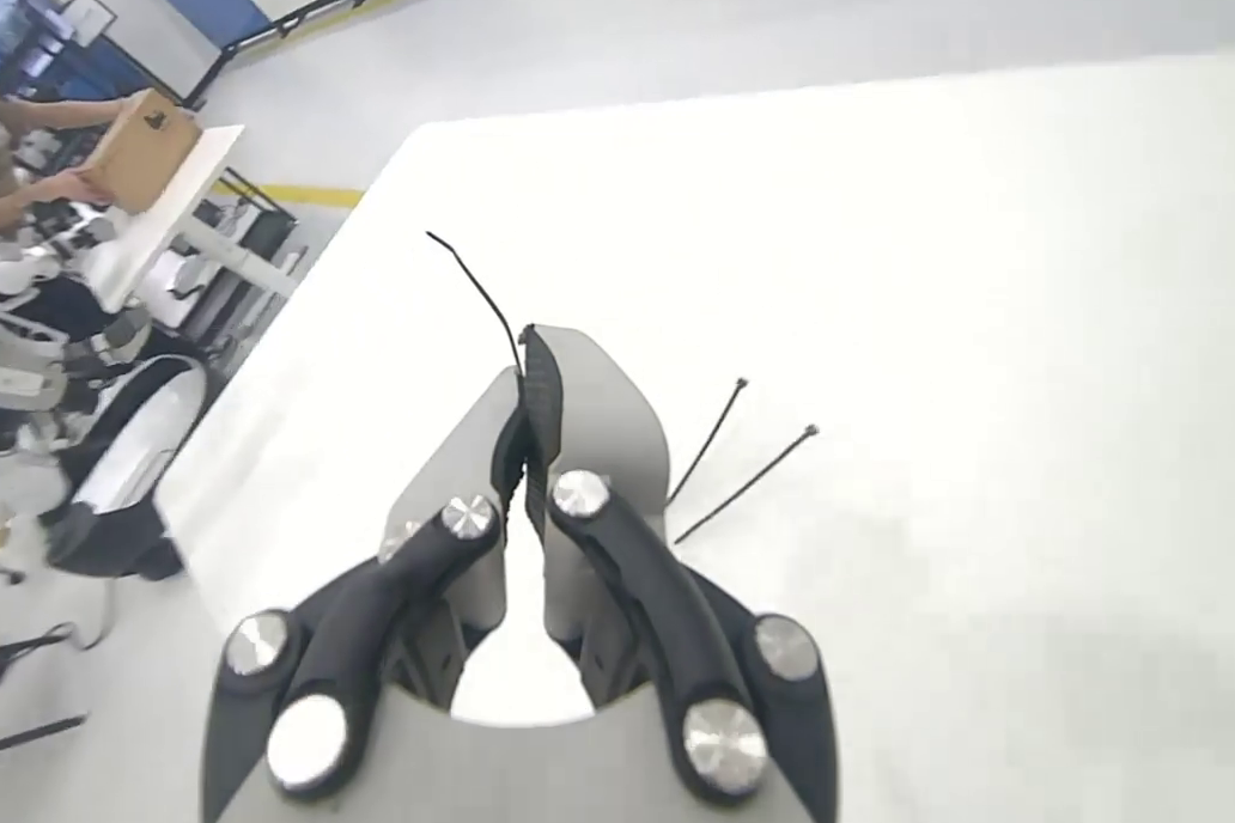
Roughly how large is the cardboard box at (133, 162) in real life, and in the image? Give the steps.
Actual size ≈ 30.3 cm
Opposite edges: (110, 193), (177, 107)
Size in the image = √((177 - 110)² + (193 - 107)²) = 109 px
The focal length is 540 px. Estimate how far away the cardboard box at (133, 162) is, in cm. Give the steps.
Distance = focal length · actual size / size in the image = 540 · 30.3 / 109 = 150.1 cm
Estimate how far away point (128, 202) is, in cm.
145.6
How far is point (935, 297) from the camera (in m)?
0.274
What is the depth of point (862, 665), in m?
0.224
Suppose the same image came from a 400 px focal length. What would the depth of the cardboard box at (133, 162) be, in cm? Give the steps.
Distance = focal length · actual size / size in the image = 400 · 30.3 / 109 = 111.2 cm
